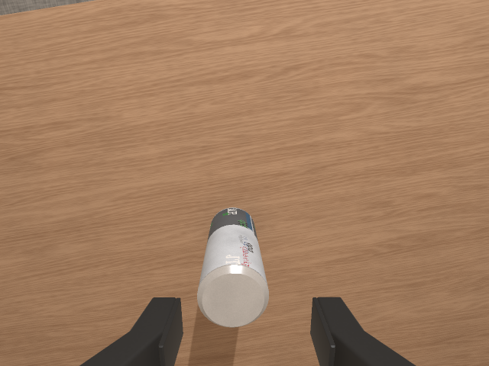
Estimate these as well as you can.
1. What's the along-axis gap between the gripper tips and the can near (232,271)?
8cm.
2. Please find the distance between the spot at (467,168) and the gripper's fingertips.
35cm.
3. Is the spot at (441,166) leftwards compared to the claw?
No.
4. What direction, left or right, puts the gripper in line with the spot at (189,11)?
Left.
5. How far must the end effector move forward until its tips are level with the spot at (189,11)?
21cm.
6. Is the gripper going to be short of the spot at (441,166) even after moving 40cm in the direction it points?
No.
